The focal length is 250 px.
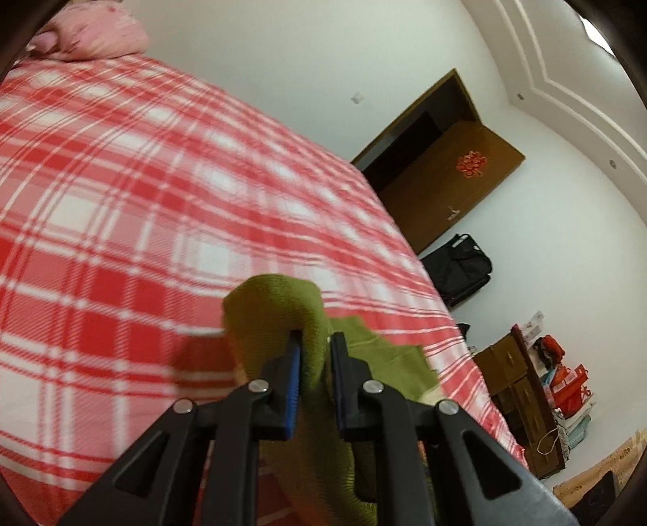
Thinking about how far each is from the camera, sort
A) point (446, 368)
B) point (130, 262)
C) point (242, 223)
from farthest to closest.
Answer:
point (446, 368) > point (242, 223) > point (130, 262)

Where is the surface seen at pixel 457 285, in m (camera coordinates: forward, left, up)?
(1.904, -1.234, -0.087)

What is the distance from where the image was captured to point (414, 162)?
2.564 m

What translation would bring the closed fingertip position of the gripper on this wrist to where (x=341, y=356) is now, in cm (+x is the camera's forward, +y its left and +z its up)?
(-3.2, -1.1, 0.1)

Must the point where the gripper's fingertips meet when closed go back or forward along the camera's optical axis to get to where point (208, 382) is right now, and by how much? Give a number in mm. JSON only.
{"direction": "forward", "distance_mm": 33}

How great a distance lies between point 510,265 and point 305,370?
2338 mm

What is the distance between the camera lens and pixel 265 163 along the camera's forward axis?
19.41 inches

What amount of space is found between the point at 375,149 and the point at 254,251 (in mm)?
4160

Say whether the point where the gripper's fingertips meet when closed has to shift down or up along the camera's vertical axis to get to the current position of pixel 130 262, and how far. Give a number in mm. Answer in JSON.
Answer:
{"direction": "up", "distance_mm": 46}

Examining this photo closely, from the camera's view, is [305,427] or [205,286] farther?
[205,286]

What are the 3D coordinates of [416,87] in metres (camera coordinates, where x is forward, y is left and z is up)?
(1.622, -0.912, 1.711)

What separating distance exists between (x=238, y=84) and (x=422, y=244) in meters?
2.197

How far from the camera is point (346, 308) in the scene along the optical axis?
13.53 inches

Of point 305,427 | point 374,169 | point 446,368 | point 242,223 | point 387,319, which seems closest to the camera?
point 305,427

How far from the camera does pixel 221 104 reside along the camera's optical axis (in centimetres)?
58.6

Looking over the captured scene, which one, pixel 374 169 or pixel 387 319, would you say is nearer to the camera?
pixel 387 319

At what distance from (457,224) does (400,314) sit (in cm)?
221.2

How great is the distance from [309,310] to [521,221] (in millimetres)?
2510

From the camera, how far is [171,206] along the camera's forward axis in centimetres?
23.2

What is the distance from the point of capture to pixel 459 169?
2.122m

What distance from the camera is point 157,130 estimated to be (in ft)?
0.951

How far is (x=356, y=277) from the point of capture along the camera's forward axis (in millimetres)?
424

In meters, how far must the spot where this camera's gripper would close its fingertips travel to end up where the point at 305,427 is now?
0.050

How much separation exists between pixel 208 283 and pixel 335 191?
1.952 feet

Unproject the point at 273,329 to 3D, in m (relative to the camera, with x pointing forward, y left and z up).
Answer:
(0.119, 0.021, -0.026)

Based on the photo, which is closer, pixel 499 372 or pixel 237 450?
pixel 237 450

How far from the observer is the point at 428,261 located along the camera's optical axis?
2.195 metres
